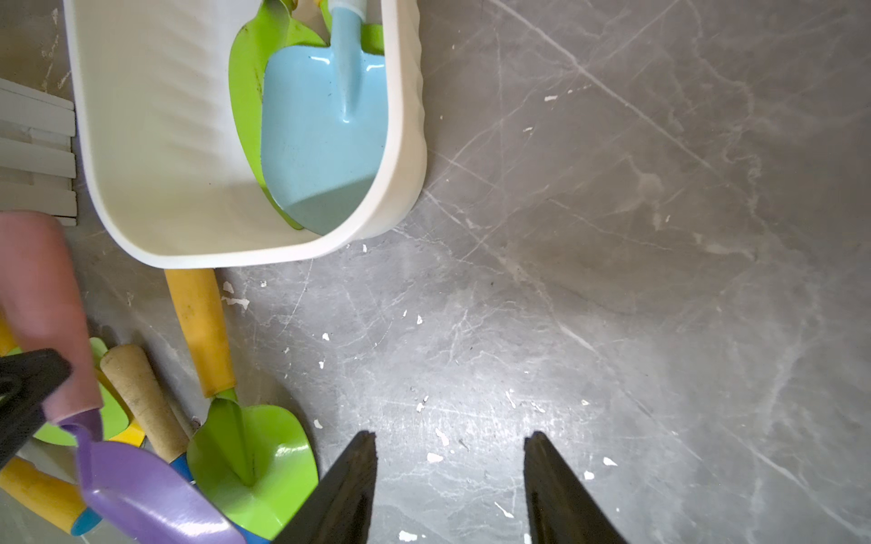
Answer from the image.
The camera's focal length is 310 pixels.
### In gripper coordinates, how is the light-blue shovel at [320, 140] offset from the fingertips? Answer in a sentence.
Shift 0.067 m left, 0.074 m up and 0.112 m forward.

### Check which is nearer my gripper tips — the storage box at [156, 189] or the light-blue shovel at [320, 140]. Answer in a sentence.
That would be the light-blue shovel.

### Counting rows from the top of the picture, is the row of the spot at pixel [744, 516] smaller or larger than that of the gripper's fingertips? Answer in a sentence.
The row number is larger for the spot at pixel [744, 516].

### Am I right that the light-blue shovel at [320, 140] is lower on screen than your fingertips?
No.

